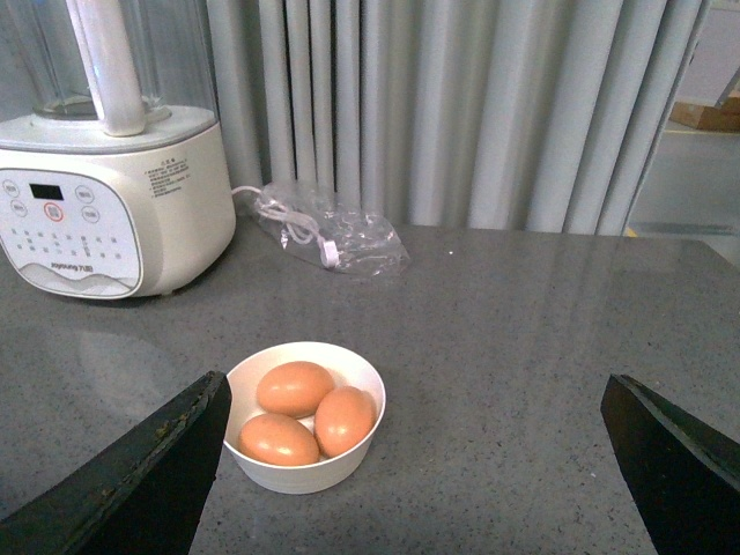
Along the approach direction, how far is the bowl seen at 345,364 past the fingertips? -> ~0.209 meters
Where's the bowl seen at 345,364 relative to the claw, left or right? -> Left
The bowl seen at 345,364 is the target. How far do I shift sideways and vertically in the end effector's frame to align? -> Left 0.029 meters / down 0.170 meters
